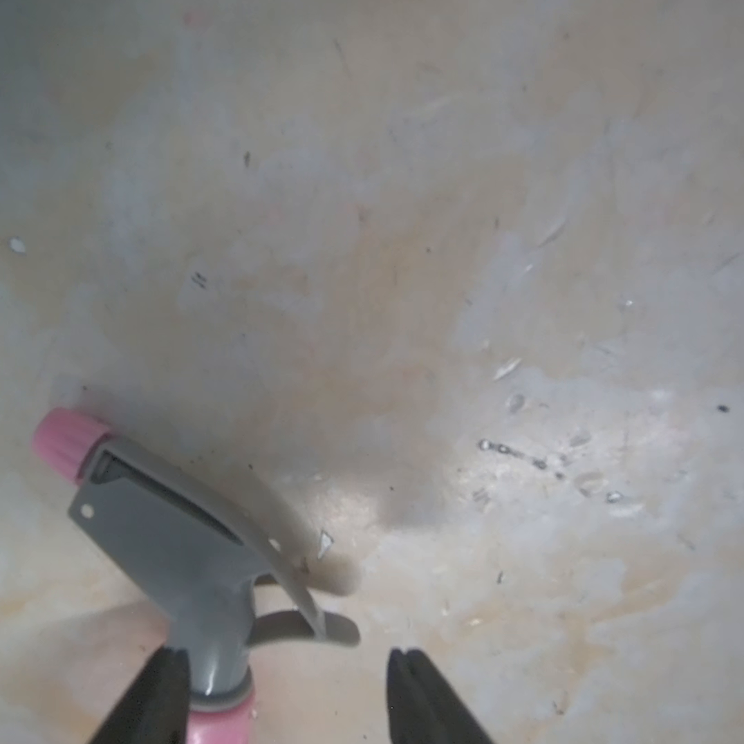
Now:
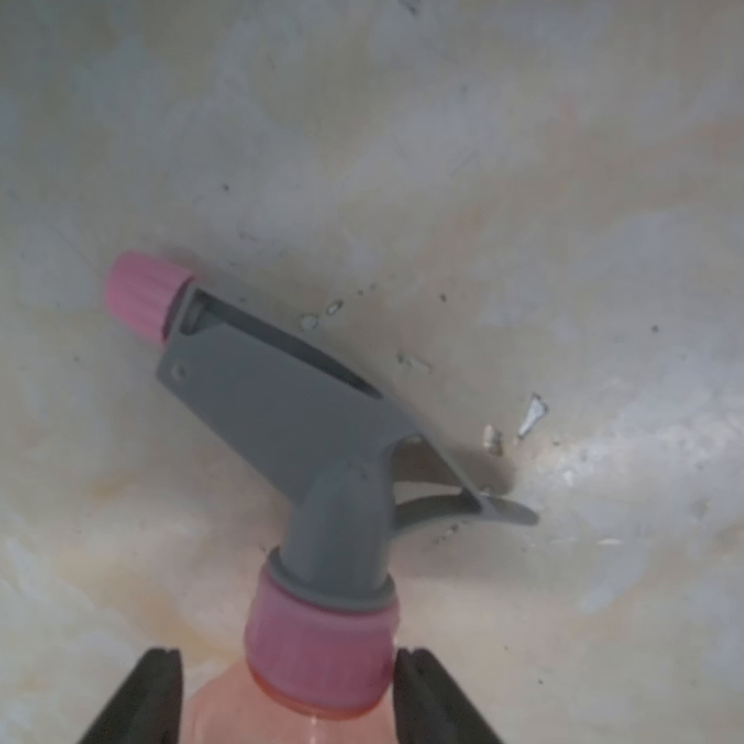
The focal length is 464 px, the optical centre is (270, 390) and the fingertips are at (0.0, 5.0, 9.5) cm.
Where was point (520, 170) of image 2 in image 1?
[288, 387]
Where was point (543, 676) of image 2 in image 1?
[366, 732]
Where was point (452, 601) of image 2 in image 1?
[292, 680]
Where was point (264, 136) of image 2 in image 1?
[109, 355]
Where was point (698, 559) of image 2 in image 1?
[450, 640]
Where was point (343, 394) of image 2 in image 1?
[215, 539]
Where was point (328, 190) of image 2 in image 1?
[159, 393]
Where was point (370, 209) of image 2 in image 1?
[191, 406]
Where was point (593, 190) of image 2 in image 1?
[336, 401]
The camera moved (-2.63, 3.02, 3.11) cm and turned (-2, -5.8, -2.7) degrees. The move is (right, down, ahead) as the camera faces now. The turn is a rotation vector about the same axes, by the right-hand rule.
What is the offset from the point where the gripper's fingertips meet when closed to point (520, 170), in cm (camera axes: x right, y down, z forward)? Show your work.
Same point in image 1: (288, 387)
Lens distortion: small
Corrected for the turn = (288, 387) rotated by (2, 5.8, 2.7) degrees = (336, 373)
Parallax in y = 373 - 170 = 203 px
Pixels from centre = 373 - 390 = -17 px
Depth = (focal length · move down - pixels from centre · move ahead) / parallax = (464 · 3.02 - (-17) · 3.11) / 203 = (1401.28 - (-52.87)) / 203 = 1454.15 / 203 = 7.2 cm
Right of the camera ≈ 3.8 cm
Down from the camera ≈ -3.2 cm
From the fingertips = (right, down, depth) - fingertips = (3.8, -3.2, 7.2) - (0.0, 5.0, 9.5) = (3.8, -8.2, -2.3) cm
Between the fingers? no
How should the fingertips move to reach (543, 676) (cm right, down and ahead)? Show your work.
Same point in image 1: (366, 732)
Lens distortion: small
Corrected for the turn = (366, 732) rotated by (2, 5.8, 2.7) degrees = (397, 721)
Parallax in x = 397 - 543 = -146 px
Pixels from centre = 397 - 270 = 127 px
Depth = (focal length · move right - pixels from centre · move ahead) / parallax = (464 · (-2.63) - 127 · 3.11) / (-146) = (-1220.32 - 394.97) / (-146) = -1615.29 / (-146) = 11.1 cm
Right of the camera ≈ 6.5 cm
Down from the camera ≈ 6.4 cm
From the fingertips = (right, down, depth) - fingertips = (6.5, 6.4, 11.1) - (0.0, 5.0, 9.5) = (6.5, 1.4, 1.6) cm
Between the fingers? no
